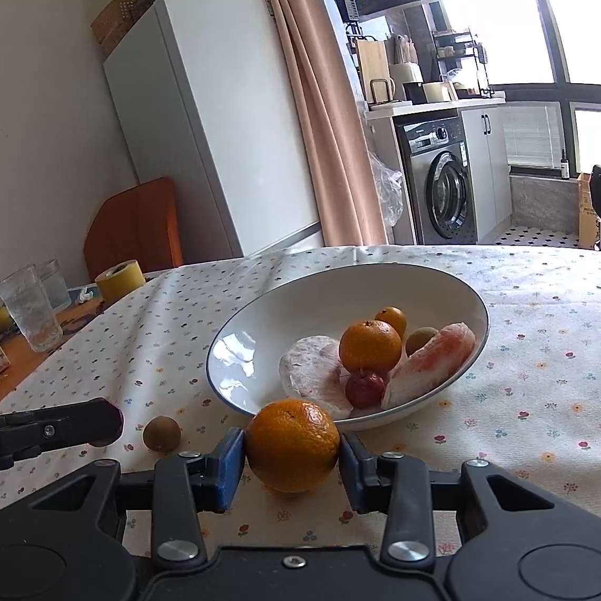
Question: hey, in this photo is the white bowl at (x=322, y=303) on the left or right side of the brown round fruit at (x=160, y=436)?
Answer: right

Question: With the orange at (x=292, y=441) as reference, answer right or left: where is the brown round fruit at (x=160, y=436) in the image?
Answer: left

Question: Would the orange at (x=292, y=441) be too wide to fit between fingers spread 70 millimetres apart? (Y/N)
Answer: N

